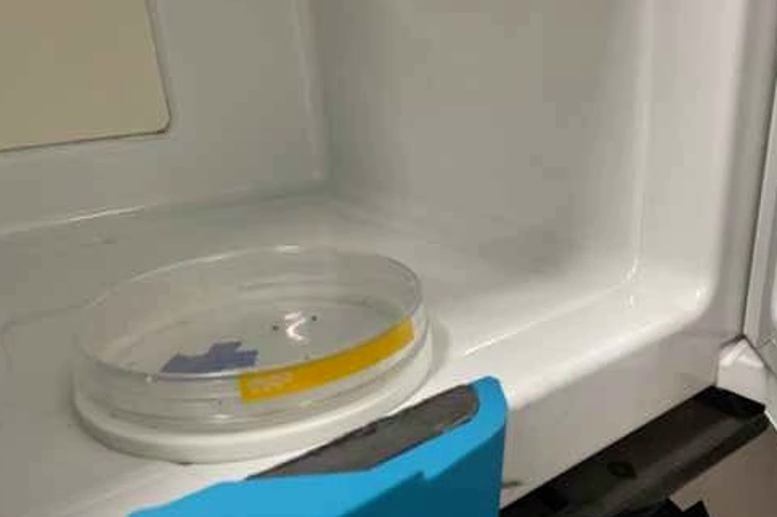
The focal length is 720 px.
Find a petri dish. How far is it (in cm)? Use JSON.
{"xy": [251, 352], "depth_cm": 21.1}
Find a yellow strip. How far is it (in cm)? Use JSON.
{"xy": [265, 384], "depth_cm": 16.4}
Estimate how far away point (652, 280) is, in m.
0.26
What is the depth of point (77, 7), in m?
0.31
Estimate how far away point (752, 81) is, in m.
0.22
